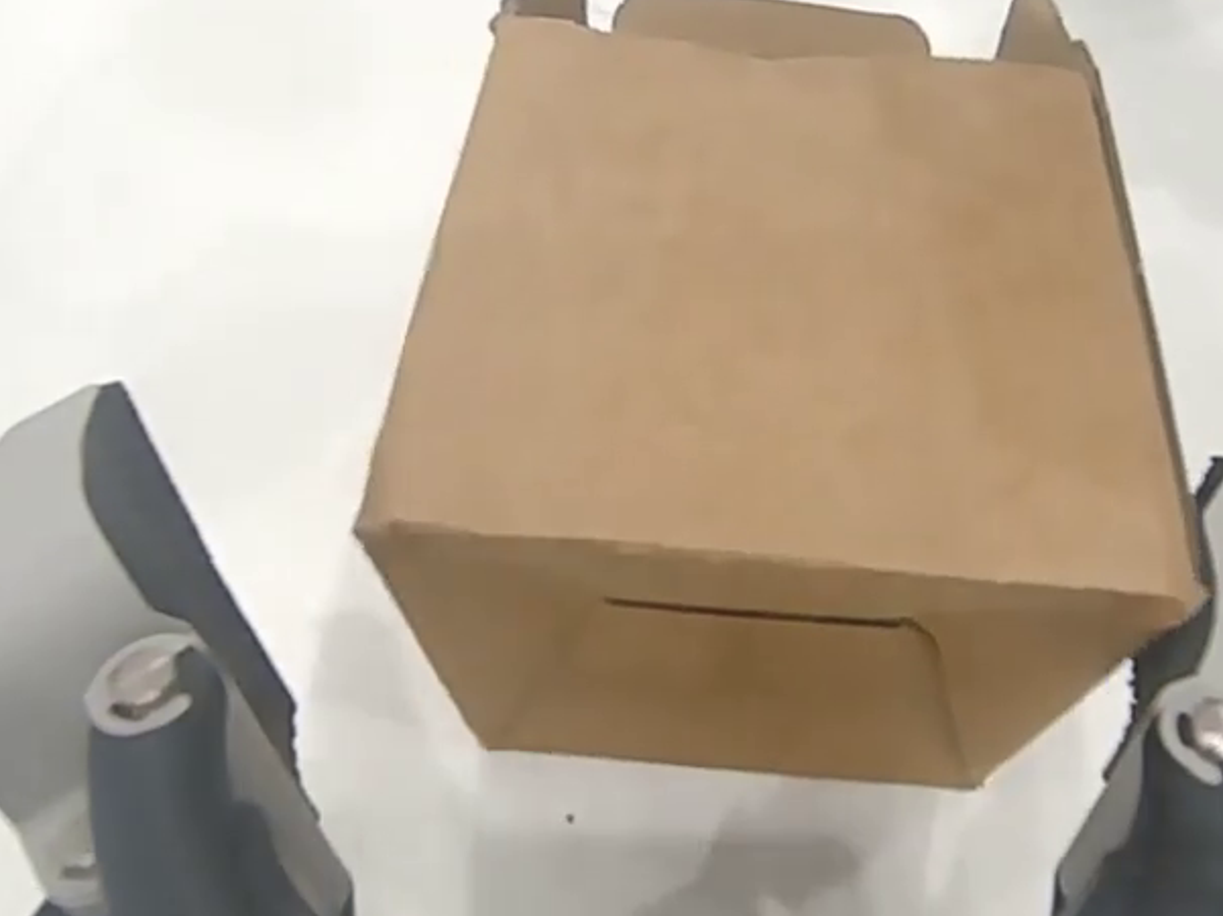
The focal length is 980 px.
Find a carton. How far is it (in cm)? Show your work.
Location: (762, 385)
Edge pixels: (403, 347), (1168, 396)
Apparent size = √((1168 - 403)² + (396 - 347)²) = 767 px
Real size ≈ 7.9 cm
Depth = focal length · real size / apparent size = 980 · 7.9 / 767 = 10.1 cm
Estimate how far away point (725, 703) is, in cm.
12.3
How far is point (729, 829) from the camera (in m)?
0.150
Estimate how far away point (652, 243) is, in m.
0.107
